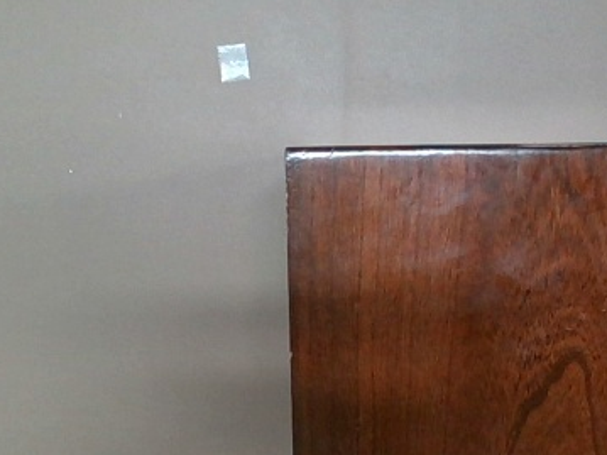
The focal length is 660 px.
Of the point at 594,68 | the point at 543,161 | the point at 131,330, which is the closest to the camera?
the point at 543,161

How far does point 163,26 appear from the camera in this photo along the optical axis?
55.7 cm

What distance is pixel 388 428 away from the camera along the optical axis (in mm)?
363

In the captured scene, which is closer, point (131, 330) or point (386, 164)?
point (386, 164)

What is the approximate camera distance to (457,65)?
548 millimetres

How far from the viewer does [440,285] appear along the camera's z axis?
354 millimetres

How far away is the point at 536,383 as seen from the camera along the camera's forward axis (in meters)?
0.356

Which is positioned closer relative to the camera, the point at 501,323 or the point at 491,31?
the point at 501,323

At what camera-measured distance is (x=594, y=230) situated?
347mm

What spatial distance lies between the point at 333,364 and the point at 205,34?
0.322 m

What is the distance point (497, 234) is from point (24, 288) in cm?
42.5

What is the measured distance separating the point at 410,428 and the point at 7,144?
1.376 feet

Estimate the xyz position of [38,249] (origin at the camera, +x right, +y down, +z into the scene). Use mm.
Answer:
(-231, 20, 582)

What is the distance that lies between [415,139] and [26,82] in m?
0.332

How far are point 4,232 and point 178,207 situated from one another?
0.155 metres

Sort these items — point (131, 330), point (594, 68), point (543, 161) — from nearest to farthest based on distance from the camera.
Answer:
1. point (543, 161)
2. point (594, 68)
3. point (131, 330)

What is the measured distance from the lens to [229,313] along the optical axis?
0.578m

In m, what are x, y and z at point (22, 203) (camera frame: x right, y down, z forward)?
(-0.242, -0.020, 0.578)

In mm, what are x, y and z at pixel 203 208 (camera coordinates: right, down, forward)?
(-85, -16, 571)

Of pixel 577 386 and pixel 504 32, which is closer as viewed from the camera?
pixel 577 386

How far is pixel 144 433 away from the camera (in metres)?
0.593

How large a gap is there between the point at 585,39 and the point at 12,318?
55.0 centimetres

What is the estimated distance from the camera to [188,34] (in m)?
0.557
